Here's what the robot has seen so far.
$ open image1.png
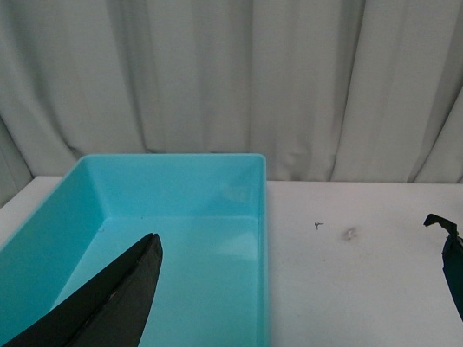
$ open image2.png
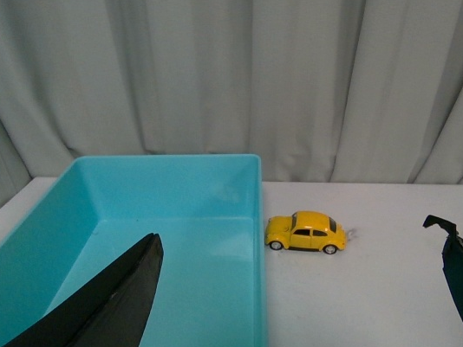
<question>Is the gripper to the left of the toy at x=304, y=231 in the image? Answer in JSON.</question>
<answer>{"estimate": true}</answer>
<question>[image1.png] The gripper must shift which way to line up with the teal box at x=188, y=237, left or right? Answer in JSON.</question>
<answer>{"estimate": "left"}</answer>
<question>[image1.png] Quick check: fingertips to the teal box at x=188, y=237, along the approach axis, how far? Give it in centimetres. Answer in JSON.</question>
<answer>{"estimate_cm": 27.4}</answer>
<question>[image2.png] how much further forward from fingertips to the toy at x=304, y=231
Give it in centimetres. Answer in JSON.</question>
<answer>{"estimate_cm": 25.4}</answer>
